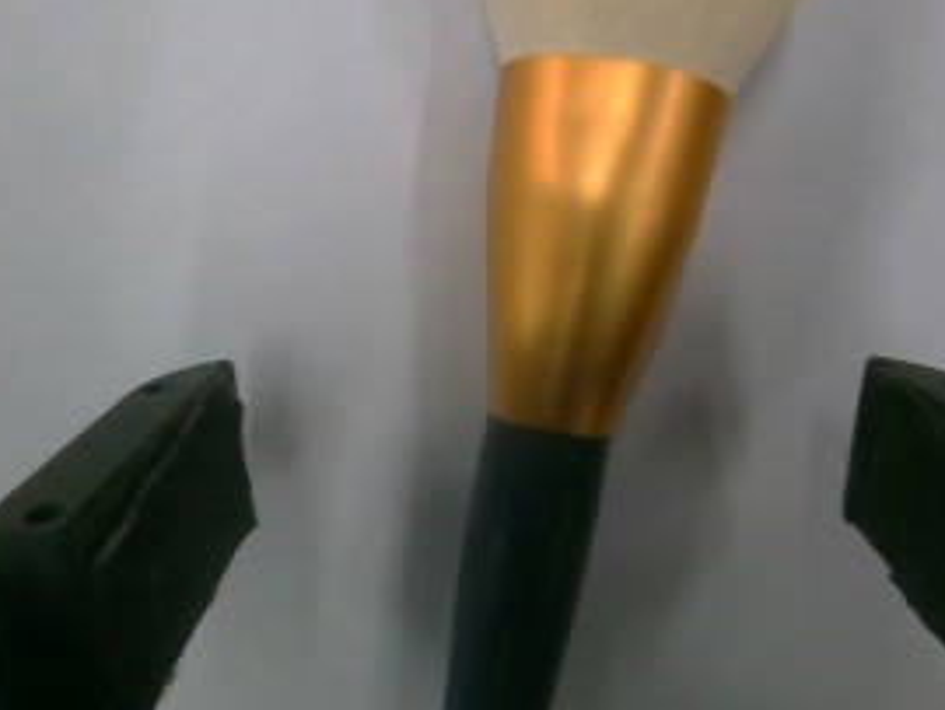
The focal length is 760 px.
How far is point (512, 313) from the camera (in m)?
0.097
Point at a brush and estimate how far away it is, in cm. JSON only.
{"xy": [635, 12], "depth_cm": 8.7}
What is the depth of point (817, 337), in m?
0.118
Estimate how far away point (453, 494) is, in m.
0.115
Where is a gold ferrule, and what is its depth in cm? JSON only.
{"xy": [610, 124], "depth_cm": 9.0}
